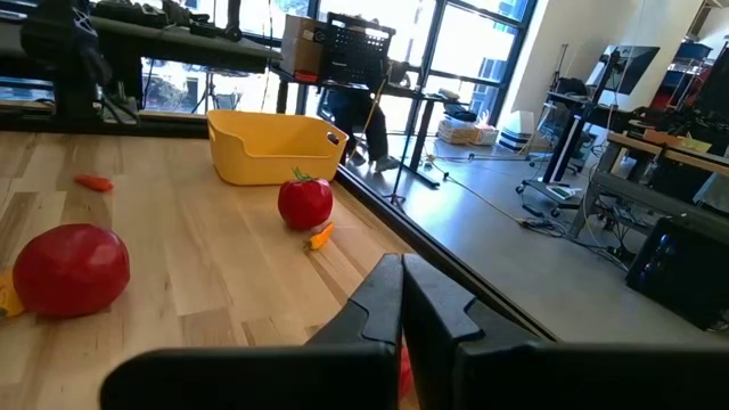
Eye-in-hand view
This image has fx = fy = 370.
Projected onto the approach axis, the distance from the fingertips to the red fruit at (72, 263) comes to 124 mm.
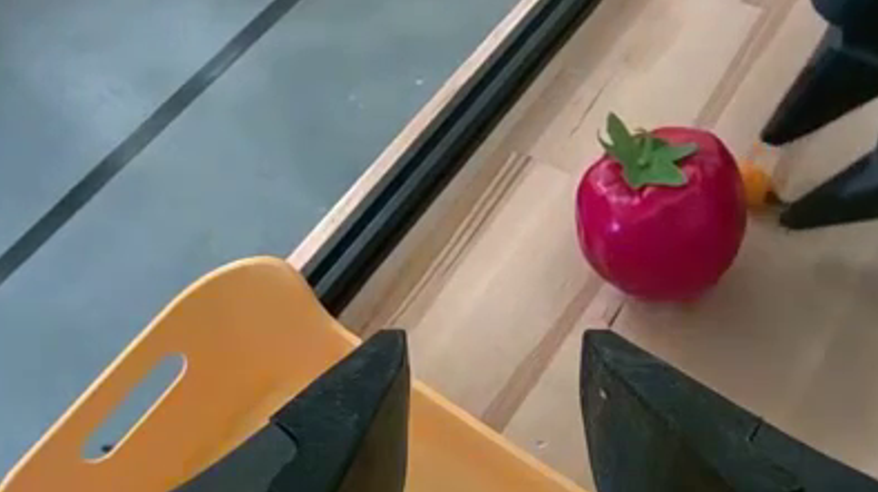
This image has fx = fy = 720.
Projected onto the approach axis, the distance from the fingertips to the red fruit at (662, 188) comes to 157 mm.
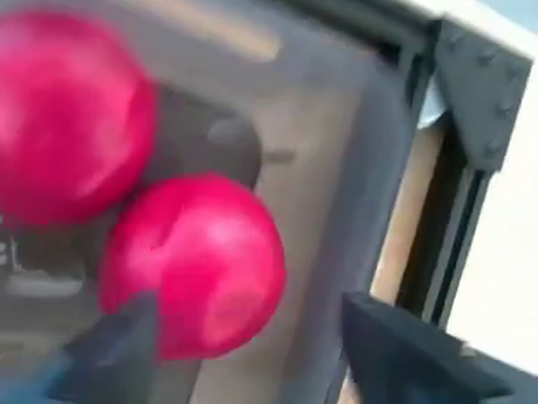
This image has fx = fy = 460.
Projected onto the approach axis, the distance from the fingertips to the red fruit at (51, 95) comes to 35 mm.
